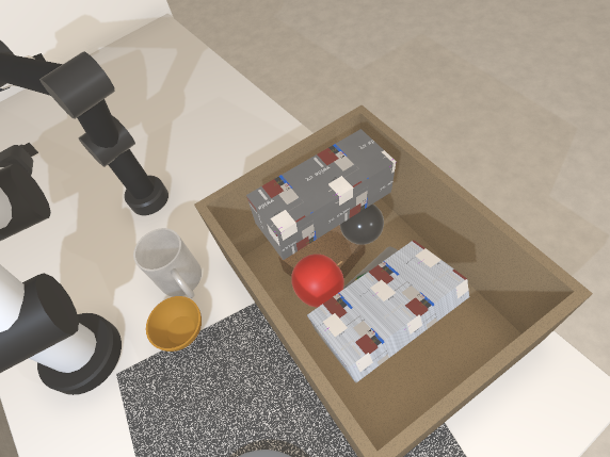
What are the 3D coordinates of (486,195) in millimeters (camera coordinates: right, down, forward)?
(701, -128, 1672)

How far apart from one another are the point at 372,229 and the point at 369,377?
0.692 ft

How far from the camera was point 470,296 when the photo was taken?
0.660m

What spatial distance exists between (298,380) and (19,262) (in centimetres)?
58.0

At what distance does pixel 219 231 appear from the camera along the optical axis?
57.8 centimetres

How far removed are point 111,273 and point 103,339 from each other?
144mm

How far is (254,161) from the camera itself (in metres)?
0.868

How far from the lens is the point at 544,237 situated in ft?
5.085

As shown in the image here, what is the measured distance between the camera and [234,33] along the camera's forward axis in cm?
246.8

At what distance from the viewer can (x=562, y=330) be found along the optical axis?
4.501 feet

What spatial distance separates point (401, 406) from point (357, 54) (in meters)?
1.997

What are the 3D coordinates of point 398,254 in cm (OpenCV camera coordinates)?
(11.9, 3.3, 55.4)

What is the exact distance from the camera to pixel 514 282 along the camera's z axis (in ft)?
1.853

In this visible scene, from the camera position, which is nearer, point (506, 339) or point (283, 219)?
point (283, 219)

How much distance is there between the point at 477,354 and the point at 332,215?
0.285 m

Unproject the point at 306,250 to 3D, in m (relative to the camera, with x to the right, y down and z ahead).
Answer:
(0.002, 0.035, 0.681)

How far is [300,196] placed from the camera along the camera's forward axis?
564 mm

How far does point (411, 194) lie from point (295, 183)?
20.1cm

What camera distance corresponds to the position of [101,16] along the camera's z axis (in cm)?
111.0
